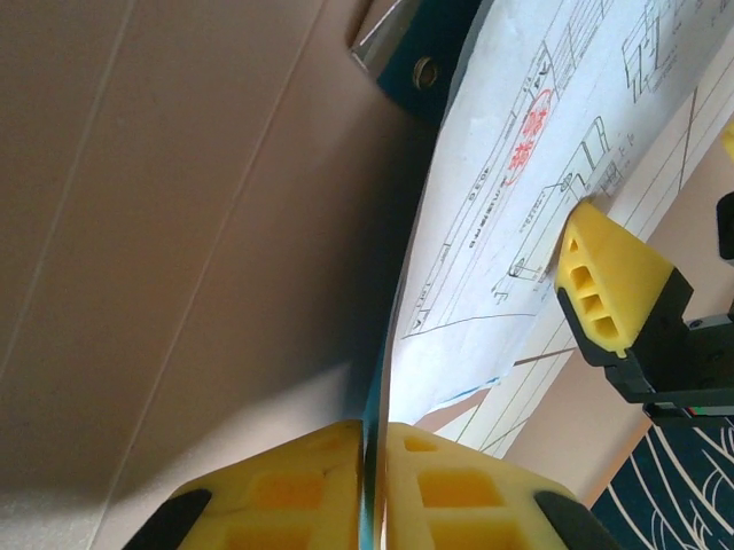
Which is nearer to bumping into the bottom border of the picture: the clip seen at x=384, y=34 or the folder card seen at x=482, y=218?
The folder card
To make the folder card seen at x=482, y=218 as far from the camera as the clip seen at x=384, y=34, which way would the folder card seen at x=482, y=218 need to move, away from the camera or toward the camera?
Toward the camera
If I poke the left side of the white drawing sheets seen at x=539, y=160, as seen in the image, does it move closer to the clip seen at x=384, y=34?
No
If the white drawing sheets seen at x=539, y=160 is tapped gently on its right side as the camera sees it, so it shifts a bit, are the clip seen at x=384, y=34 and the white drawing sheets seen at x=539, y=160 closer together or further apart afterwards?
Closer together
